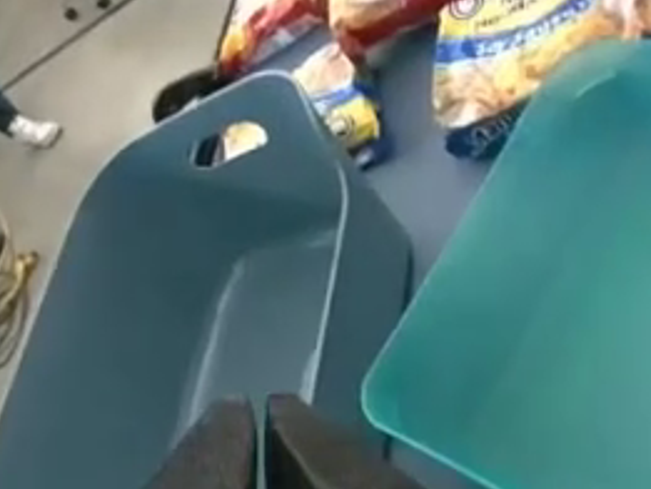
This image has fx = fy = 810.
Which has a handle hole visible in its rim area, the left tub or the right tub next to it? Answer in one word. Left
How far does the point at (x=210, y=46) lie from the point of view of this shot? 111.3 inches
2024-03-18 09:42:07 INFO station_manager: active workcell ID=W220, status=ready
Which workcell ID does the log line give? W220
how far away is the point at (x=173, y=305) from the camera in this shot 20.1 inches
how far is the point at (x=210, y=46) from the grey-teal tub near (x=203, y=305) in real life 96.0 inches
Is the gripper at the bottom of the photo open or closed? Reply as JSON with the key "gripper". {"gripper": "closed"}
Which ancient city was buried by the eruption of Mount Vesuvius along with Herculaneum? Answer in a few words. Pompeii
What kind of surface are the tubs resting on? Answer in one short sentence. They are on a flat blue-grey surface.
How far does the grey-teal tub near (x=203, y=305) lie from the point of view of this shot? 20.7 inches
